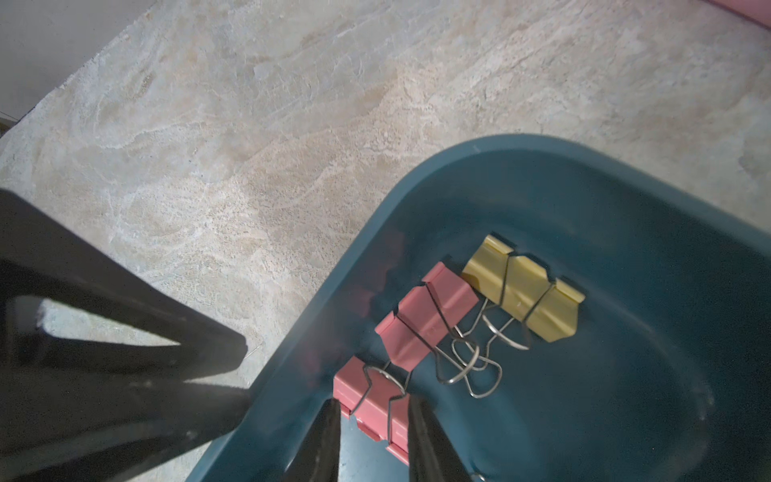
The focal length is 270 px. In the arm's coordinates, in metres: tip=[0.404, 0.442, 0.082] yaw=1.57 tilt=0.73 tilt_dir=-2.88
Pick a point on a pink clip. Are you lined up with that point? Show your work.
Pink clip: at (351, 385)
Going straight down, the gripper lands at: (396, 381)
Gap right in the image ~ -0.022 m
Gap up in the image ~ -0.002 m
Image right, in the arm's axes = (cos(yaw), sin(yaw)) = (cos(1.57), sin(1.57)) = (0.001, 1.000)
Image up, in the arm's axes = (-sin(yaw), cos(yaw)) = (-1.000, 0.001)
Move = gap right * image right + gap up * image up = -0.022 * (0.001, 1.000) + (-0.002) * (-1.000, 0.001) = (0.002, -0.022) m
Goal = tip + move = (0.404, 0.442) + (0.002, -0.022) = (0.406, 0.420) m
Distance to move = sqrt(0.002**2 + (-0.022)**2) = 0.022 m
Lined up (within 0.02 m)? 0.022 >= 0.02, so no
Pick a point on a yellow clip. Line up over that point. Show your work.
Yellow clip: at (483, 273)
Going straight down, the gripper lands at: (396, 381)
Gap right in the image ~ 0.044 m
Gap up in the image ~ 0.049 m
Image right, in the arm's axes = (cos(yaw), sin(yaw)) = (cos(1.57), sin(1.57)) = (0.001, 1.000)
Image up, in the arm's axes = (-sin(yaw), cos(yaw)) = (-1.000, 0.001)
Move = gap right * image right + gap up * image up = 0.044 * (0.001, 1.000) + 0.049 * (-1.000, 0.001) = (-0.049, 0.044) m
Goal = tip + move = (0.404, 0.442) + (-0.049, 0.044) = (0.355, 0.486) m
Distance to move = sqrt((-0.049)**2 + 0.044**2) = 0.066 m
Lined up before moving (within 0.02 m)? 0.066 >= 0.02, so no
